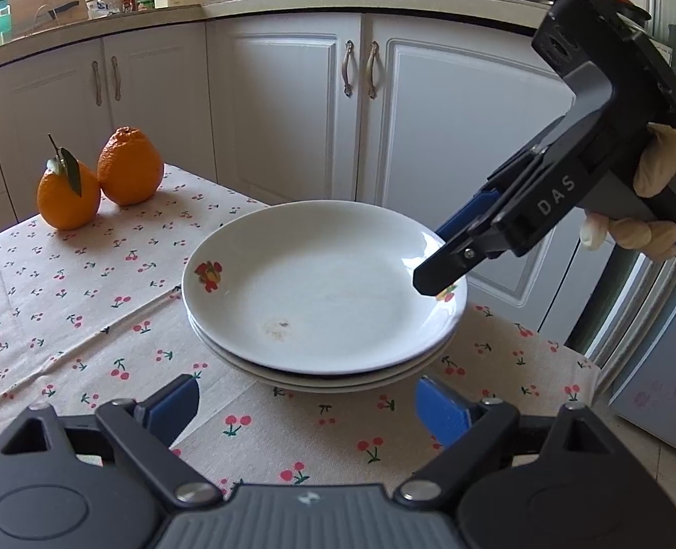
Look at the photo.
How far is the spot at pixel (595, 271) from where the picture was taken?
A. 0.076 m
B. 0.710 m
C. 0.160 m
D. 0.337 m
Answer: B. 0.710 m
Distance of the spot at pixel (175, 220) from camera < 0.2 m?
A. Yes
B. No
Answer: B. No
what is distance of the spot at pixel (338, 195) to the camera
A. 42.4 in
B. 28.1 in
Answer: A. 42.4 in
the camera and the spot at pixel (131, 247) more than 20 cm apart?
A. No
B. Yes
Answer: B. Yes
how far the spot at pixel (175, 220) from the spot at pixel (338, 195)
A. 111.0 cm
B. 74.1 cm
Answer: B. 74.1 cm
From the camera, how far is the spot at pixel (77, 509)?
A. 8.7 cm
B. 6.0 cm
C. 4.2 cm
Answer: C. 4.2 cm
